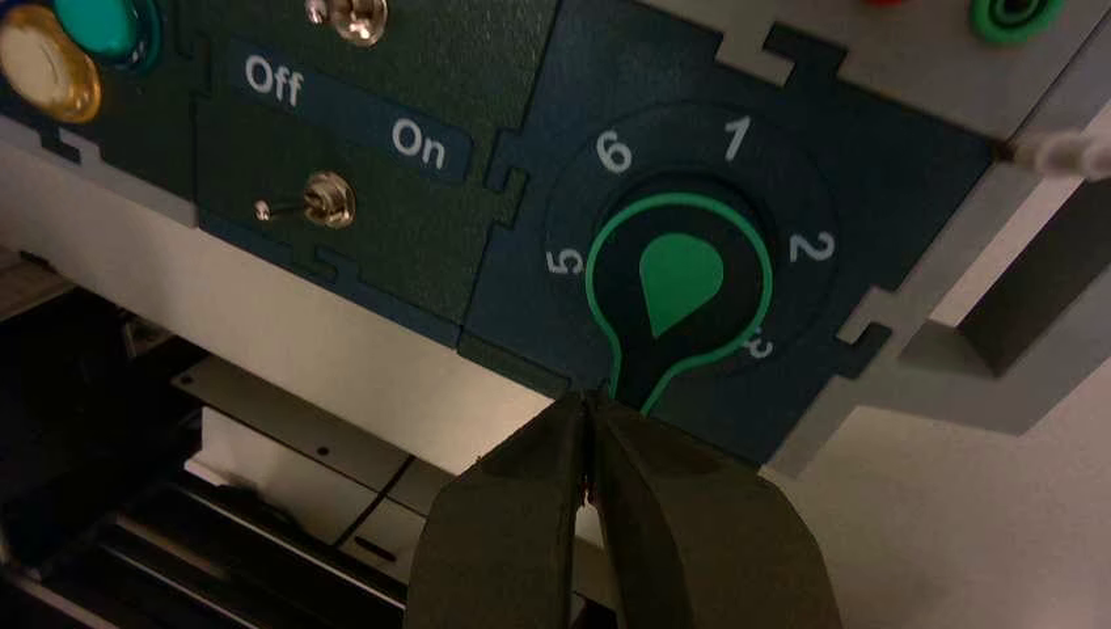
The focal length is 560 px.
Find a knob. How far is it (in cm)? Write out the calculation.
Position in the image: (679, 283)
Edges: (594, 316), (770, 271)
Span in pixels = sqrt((770 - 594)^2 + (316 - 271)^2) = 182 px
Actual span ≈ 4.0 cm
Distance from the camera = focal length * actual span / span in pixels = 560 * 4.0 / 182 = 12.3 cm
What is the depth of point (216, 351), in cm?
34.3
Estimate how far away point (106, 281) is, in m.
0.343
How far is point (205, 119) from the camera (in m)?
0.165
